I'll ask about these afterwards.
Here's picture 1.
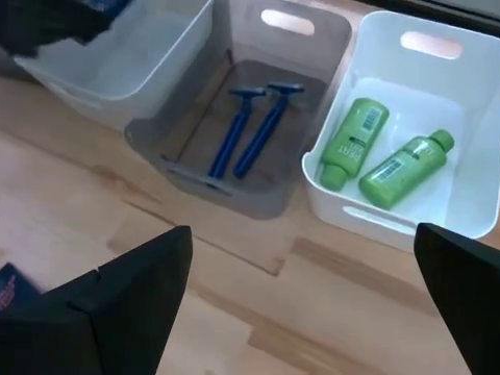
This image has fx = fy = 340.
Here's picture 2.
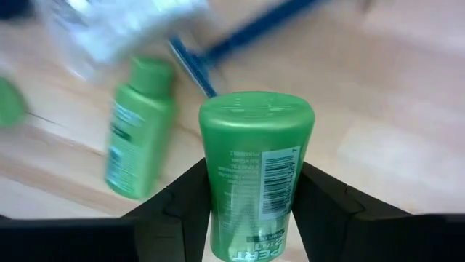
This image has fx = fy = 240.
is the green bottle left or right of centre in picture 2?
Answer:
Left
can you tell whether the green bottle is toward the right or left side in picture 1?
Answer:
Right
